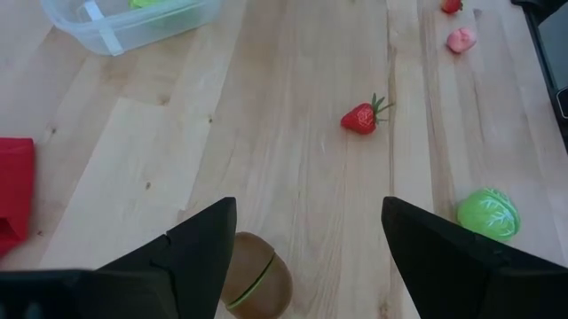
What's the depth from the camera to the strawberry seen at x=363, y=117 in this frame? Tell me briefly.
Estimated at 28.7 centimeters.
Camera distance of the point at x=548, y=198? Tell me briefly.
Maybe 31.5 centimeters.
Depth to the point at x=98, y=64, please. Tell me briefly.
Close to 29.2 centimeters.
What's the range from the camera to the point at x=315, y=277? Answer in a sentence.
It's roughly 24.2 centimeters from the lens.
